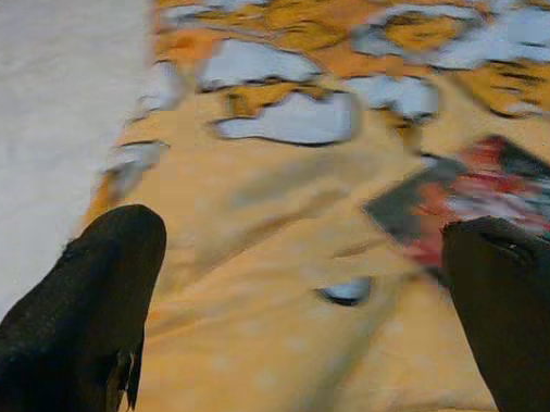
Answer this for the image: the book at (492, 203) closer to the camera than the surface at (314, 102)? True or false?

True

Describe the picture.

Two dark gripper fingers reach over a wrinkled orange cloth with cartoon-like prints, with a dark, red-patterned flat item on the right and a pale surface at the left.

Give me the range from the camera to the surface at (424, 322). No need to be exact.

Roughly 11 inches

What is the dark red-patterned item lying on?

The orange patterned cloth

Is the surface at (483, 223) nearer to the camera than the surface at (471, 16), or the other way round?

The surface at (483, 223)

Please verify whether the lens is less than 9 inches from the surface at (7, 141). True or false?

False

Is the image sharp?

No, the picture is blurry and low in detail.

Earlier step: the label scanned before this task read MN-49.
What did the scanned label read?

The scanned label read MN-49.

